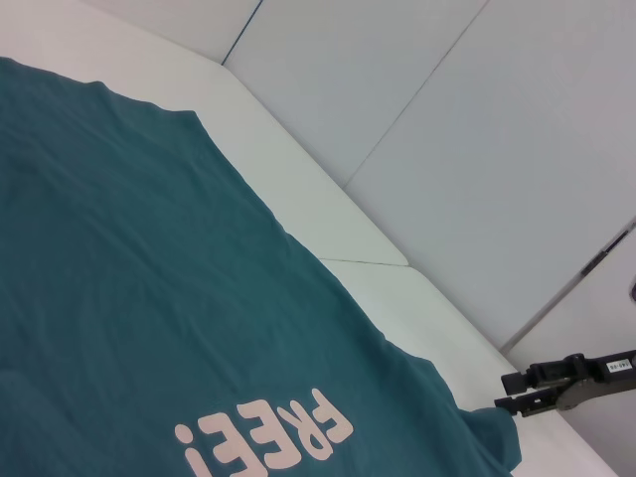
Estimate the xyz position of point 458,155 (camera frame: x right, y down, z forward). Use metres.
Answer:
(0.224, -0.133, 0.926)

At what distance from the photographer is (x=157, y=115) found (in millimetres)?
749

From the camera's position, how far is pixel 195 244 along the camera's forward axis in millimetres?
563

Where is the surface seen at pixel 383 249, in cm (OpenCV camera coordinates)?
(11.0, 1.2, 92.9)

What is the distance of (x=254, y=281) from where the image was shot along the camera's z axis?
0.578 metres

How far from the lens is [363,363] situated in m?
0.583

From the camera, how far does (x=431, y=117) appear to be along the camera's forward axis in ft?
3.116

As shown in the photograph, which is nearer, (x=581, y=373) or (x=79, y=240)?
(x=79, y=240)

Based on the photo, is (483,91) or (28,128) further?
(483,91)

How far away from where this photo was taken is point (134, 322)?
0.424 metres

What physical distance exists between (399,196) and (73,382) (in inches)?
28.10

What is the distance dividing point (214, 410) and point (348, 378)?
0.174m

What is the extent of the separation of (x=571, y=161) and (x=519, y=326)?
243mm

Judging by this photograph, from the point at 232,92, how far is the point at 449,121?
15.46 inches

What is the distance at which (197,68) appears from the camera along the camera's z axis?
1.065m

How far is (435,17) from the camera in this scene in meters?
0.942

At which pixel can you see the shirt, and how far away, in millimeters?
[150, 297], 456 millimeters
